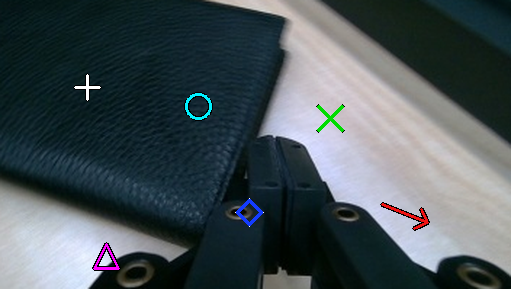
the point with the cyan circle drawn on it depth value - 11 cm.
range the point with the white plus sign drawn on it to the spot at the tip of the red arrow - 14 cm.
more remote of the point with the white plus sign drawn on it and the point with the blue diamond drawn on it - The point with the white plus sign drawn on it.
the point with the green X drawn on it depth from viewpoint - 15 cm.
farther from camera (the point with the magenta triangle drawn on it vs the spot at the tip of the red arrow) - The spot at the tip of the red arrow.
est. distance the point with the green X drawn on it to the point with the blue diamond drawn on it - 9 cm.
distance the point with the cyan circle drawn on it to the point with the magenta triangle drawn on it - 6 cm.
